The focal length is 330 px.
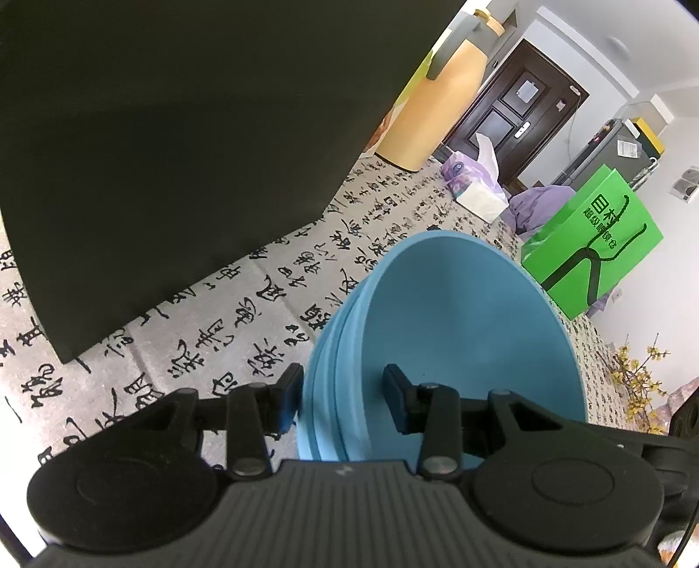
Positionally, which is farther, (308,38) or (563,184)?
(563,184)

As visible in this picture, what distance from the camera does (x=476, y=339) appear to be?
7.52 inches

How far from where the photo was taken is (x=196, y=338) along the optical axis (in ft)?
0.61

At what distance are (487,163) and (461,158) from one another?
60mm

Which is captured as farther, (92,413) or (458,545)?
(92,413)

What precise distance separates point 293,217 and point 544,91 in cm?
512.4

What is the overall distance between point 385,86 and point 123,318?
0.752ft

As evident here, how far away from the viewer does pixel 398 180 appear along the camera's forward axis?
495 mm

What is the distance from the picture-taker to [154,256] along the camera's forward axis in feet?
0.49

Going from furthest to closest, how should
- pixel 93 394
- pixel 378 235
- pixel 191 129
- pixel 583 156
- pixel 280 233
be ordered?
pixel 583 156
pixel 378 235
pixel 280 233
pixel 93 394
pixel 191 129

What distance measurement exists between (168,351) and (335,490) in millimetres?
157

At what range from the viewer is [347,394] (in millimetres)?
94

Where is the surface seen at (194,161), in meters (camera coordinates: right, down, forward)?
(-0.066, -0.056, 0.124)

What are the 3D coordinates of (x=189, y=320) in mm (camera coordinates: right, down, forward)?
(-99, 19, 190)

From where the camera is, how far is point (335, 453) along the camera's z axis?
9.3 cm

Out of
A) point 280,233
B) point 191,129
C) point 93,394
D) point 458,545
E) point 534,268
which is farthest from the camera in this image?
point 534,268

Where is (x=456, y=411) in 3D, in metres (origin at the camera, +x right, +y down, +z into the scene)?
(0.030, 0.033, 0.081)

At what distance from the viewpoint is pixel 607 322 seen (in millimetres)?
1549

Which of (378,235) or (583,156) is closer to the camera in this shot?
(378,235)

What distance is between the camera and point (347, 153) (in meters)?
0.24

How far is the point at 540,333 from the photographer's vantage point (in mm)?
169

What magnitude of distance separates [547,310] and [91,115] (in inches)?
8.98

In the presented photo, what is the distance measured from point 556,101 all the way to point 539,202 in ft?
13.20
